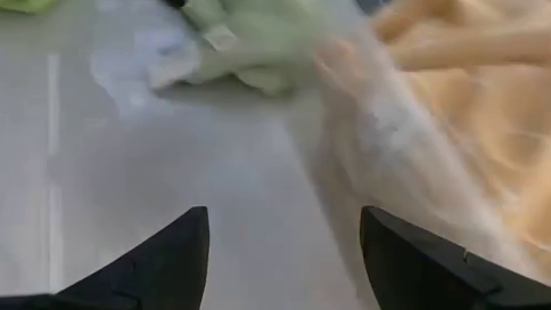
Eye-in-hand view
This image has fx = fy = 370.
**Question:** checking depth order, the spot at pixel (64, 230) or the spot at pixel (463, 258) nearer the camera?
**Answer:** the spot at pixel (463, 258)

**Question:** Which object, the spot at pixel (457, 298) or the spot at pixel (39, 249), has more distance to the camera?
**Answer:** the spot at pixel (39, 249)

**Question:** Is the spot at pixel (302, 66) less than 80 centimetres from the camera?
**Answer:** yes

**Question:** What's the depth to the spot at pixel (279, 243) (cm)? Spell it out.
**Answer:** twenty-six centimetres

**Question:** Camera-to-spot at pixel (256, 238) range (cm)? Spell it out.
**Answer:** twenty-six centimetres

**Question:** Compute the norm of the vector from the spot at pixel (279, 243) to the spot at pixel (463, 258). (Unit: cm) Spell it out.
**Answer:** twenty centimetres

